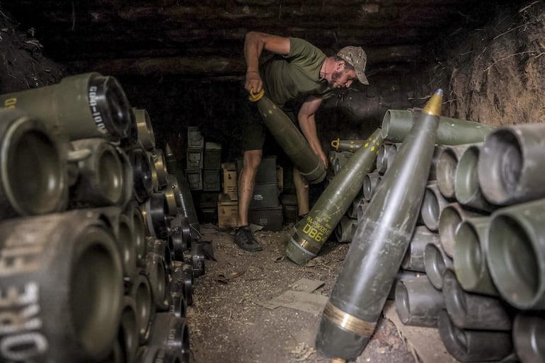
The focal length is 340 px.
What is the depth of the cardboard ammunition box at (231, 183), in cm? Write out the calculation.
Edges: (231, 170), (230, 200)
Physical size ≈ 38.5 cm
Apparent size = sqrt((231 - 230)^2 + (200 - 170)^2) = 30 px
Depth = focal length * physical size / apparent size = 340 * 38.5 / 30 = 436.3 cm
